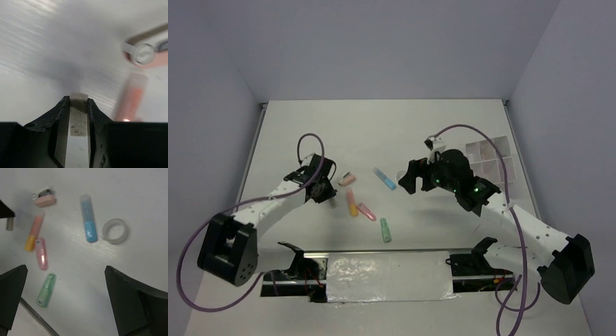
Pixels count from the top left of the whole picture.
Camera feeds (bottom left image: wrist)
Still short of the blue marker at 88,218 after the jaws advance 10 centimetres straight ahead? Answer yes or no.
yes
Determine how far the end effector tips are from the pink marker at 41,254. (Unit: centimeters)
22.0 centimetres
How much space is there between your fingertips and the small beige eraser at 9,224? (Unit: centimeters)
31.0 centimetres
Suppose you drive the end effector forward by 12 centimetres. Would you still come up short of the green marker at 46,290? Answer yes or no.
no
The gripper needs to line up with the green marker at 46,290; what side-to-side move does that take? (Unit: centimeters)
5.4 centimetres left
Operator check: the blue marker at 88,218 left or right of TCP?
right
